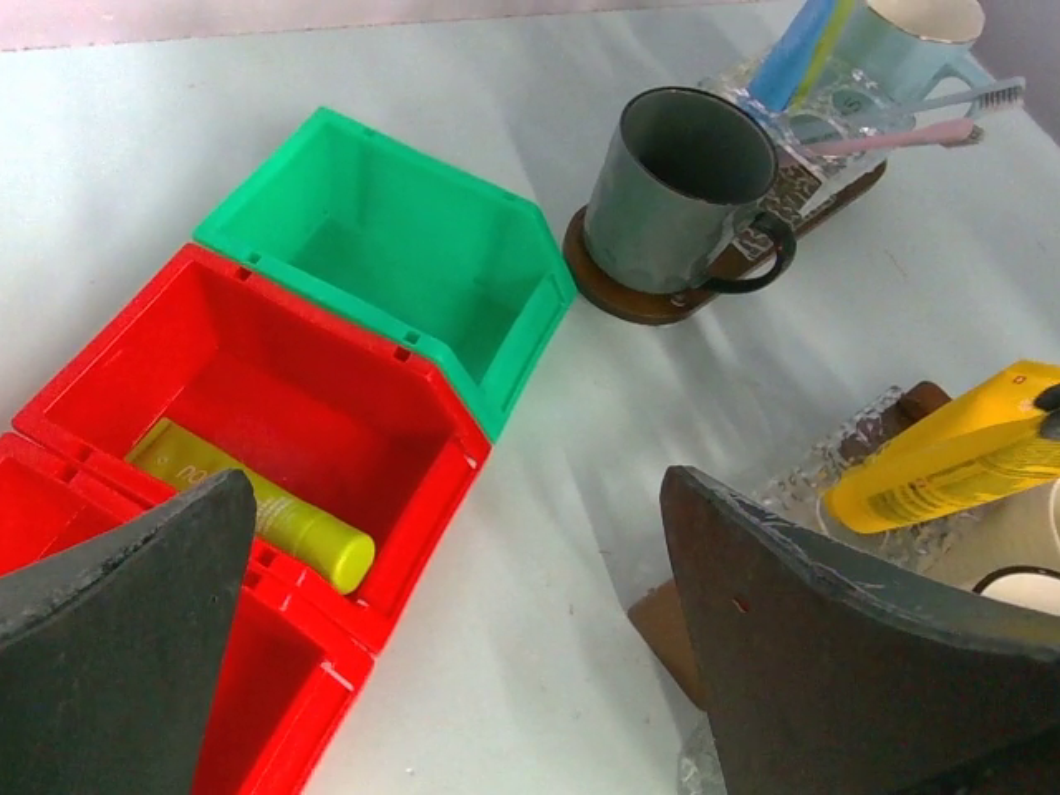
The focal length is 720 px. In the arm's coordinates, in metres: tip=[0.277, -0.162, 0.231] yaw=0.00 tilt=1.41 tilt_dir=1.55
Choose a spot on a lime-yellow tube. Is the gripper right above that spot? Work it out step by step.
Lime-yellow tube: at (971, 456)
Going straight down, the gripper lands at: (397, 678)
Gap right in the image ≈ 0.196 m
Gap up in the image ≈ 0.053 m
Image right, in the arm's axes = (cos(yaw), sin(yaw)) = (cos(0.00), sin(0.00)) = (1.000, 0.000)
Image up, in the arm's axes = (-sin(yaw), cos(yaw)) = (0.000, 1.000)
Move = gap right × image right + gap up × image up = 0.196 × (1.000, 0.000) + 0.053 × (0.000, 1.000) = (0.196, 0.053) m
Goal = tip + move = (0.277, -0.162) + (0.196, 0.053) = (0.473, -0.109) m
Distance to move = √(0.196² + 0.053²) = 0.203 m
Lined up (within 0.02 m)? 0.203 ≥ 0.02, so no
